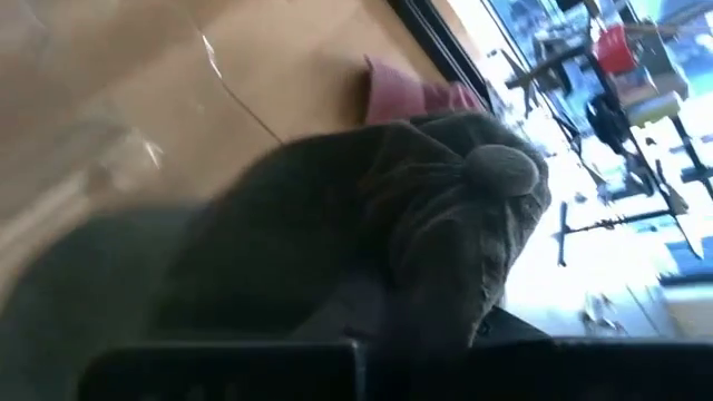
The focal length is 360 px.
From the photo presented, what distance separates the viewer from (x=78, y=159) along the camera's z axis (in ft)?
0.703

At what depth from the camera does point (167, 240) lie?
0.235m

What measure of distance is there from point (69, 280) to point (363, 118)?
0.999 feet

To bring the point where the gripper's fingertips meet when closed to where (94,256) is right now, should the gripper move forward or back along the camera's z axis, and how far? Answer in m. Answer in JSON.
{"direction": "forward", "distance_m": 0.096}

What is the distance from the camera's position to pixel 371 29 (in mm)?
487

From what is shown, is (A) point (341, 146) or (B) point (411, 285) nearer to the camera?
(B) point (411, 285)

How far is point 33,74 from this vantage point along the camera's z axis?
21.2 centimetres

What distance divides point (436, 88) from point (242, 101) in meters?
0.246

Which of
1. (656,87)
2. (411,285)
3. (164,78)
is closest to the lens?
(411,285)

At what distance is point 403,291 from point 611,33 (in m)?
2.681

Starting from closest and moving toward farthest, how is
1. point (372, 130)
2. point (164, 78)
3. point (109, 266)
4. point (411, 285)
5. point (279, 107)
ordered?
point (411, 285), point (372, 130), point (109, 266), point (164, 78), point (279, 107)

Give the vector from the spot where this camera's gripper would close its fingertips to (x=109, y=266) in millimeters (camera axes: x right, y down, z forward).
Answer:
(-159, 19, 100)

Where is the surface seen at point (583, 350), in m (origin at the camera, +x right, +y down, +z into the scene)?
(0.022, 0.015, 0.035)

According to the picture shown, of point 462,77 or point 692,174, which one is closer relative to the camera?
point 462,77

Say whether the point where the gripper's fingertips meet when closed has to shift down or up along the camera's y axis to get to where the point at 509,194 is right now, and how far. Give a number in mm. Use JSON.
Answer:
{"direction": "up", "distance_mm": 20}

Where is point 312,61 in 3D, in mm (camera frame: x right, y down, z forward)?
(-53, -150, 384)

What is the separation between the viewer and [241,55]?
1.055 feet

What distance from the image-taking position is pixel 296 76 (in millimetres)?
362

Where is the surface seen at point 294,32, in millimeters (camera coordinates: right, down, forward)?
(-71, -179, 379)

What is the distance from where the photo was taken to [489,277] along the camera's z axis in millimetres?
77

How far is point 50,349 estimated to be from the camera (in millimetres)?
182

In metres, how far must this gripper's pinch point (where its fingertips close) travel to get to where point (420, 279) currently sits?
0.028

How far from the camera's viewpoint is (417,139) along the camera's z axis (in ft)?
0.339

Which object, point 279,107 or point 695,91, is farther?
point 695,91

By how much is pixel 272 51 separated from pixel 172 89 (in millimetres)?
116

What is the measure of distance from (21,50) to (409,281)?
0.272 metres

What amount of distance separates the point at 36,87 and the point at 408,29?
0.482 m
